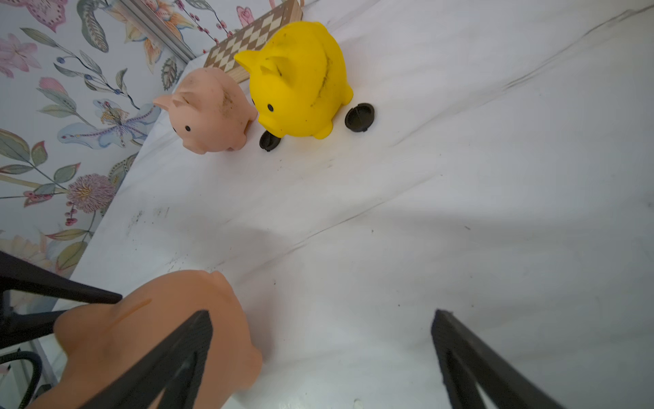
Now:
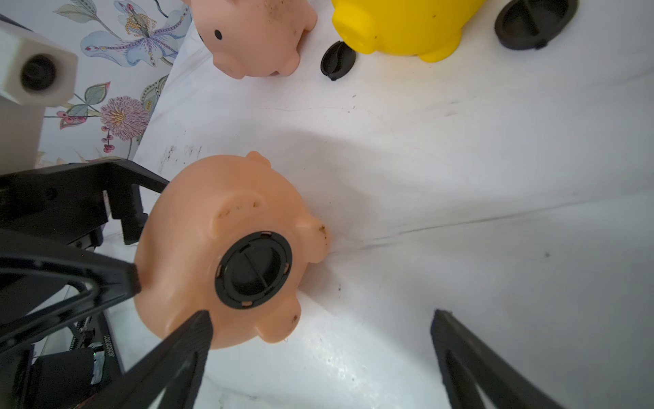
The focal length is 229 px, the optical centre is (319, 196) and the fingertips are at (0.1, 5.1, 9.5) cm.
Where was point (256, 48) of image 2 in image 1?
[214, 135]
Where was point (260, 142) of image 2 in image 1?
[219, 197]
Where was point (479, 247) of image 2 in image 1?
[347, 235]
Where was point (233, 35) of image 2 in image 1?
[198, 128]
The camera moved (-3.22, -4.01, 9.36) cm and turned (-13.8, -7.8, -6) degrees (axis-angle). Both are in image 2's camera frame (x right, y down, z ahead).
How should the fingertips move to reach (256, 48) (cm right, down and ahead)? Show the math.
In image 1: (214, 135)
Lens distortion: small, but non-square pixels can throw off triangulation
Estimated depth ≈ 20.9 cm
Right of the camera ≈ -5.7 cm
Down from the camera ≈ -12.6 cm
Offset = (right, down, depth) − fingertips = (-5.7, -12.6, 20.9) − (0.1, 5.1, 9.5) = (-5.8, -17.7, 11.4) cm
Between the fingers? no
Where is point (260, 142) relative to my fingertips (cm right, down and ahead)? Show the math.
In image 1: (219, 197)
Lens distortion: small
Without the rotation = (219, 197) rotated by (13.8, 7.8, 6) degrees = (255, 133)
Disparity in y = 133 − 142 = -9 px, too small to triangulate
Estimated depth ≈ 25.6 cm
Right of the camera ≈ -6.6 cm
Down from the camera ≈ -5.6 cm
Offset = (right, down, depth) − fingertips = (-6.6, -5.6, 25.6) − (0.1, 5.1, 9.5) = (-6.7, -10.7, 16.1) cm
Between the fingers? no
